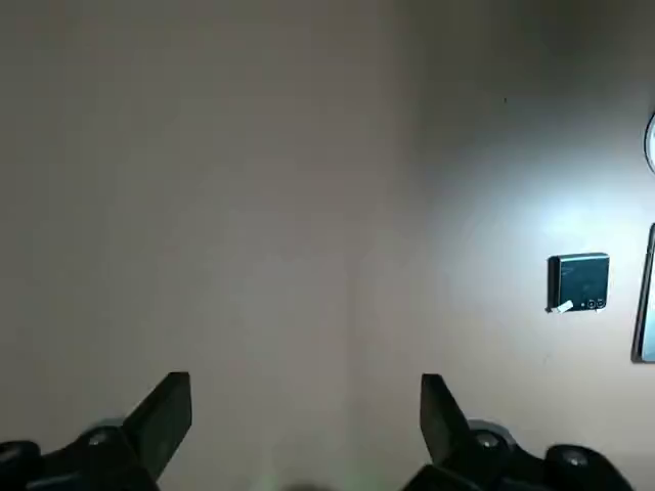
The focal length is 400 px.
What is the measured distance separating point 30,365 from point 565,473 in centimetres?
78.8

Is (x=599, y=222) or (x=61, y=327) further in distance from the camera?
(x=61, y=327)

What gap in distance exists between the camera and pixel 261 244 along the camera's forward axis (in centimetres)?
59.5

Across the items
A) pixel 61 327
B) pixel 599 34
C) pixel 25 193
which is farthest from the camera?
pixel 61 327

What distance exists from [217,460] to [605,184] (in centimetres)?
74.8

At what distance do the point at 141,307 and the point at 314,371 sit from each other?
0.290 meters

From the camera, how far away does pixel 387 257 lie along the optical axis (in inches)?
23.41

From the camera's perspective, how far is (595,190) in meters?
0.569

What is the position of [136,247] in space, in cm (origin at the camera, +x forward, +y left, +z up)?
(60.1, 29.3, 0.6)

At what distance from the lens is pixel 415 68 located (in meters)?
0.543

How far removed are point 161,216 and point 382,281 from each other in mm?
345

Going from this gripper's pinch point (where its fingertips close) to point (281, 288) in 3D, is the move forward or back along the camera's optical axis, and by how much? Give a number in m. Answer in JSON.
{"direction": "forward", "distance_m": 0.451}

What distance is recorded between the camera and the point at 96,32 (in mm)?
545

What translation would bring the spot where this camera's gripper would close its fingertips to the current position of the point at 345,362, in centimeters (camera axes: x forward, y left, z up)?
(47.1, -3.4, -12.6)

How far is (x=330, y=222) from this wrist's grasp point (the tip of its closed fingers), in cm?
44.0

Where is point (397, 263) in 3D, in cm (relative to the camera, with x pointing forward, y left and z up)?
(59.6, -10.2, -1.8)

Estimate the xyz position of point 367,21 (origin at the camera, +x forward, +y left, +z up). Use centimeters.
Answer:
(53.3, -5.2, 31.0)

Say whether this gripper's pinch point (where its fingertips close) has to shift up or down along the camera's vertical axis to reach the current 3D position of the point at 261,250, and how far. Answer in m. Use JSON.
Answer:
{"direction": "up", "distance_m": 0.052}

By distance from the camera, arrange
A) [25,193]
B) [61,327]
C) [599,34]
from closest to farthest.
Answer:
1. [599,34]
2. [25,193]
3. [61,327]

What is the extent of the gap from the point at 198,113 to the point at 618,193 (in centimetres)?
61.5

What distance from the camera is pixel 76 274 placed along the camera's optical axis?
61.2 centimetres

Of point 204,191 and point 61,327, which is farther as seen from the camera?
point 61,327

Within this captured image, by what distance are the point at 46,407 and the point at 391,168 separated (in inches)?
26.88

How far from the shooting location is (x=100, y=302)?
24.37 inches

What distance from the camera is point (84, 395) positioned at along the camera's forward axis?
651mm

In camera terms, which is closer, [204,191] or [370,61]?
[370,61]

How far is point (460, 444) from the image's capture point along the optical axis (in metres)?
0.098
